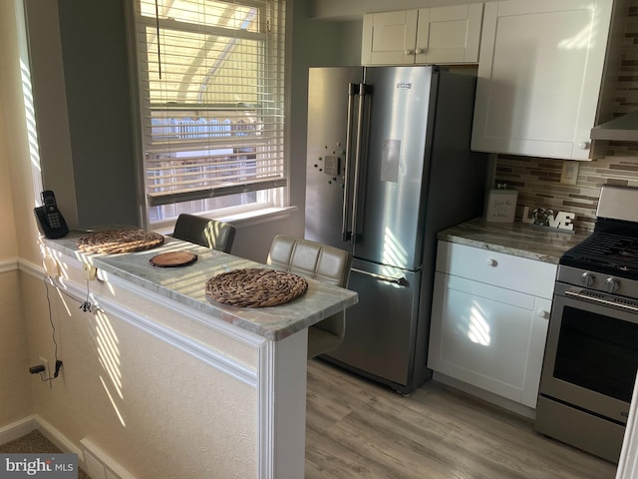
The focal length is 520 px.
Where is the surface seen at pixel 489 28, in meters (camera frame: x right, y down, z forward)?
(0.89, -1.10, 2.70)

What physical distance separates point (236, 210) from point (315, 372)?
1.18 m

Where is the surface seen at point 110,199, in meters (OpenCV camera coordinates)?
(-1.09, -0.21, 2.69)

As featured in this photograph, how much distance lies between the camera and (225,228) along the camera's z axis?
7.73 ft

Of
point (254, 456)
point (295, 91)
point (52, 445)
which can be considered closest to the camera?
point (254, 456)

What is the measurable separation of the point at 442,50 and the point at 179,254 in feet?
6.28

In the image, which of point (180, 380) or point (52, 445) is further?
point (52, 445)

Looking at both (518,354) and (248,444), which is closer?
(248,444)

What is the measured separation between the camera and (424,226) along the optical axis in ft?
8.88

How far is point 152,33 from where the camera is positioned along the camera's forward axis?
2.71 m

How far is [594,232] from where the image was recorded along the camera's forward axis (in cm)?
277

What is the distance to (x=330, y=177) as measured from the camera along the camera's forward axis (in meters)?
3.00

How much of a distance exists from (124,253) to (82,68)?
110 centimetres

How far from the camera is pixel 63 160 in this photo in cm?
212

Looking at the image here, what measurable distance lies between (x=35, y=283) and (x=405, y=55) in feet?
7.57

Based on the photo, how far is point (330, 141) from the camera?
117 inches

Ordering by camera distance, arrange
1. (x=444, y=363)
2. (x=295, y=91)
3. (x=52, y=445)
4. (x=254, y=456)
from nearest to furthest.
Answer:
(x=254, y=456) < (x=52, y=445) < (x=444, y=363) < (x=295, y=91)

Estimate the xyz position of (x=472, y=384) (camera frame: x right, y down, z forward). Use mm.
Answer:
(846, 801, 2861)

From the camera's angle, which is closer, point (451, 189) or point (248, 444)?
point (248, 444)

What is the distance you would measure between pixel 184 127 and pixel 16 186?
40.0 inches

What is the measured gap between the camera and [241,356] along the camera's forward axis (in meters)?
1.47

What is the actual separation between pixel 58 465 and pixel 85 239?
987mm

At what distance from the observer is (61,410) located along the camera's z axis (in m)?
2.38
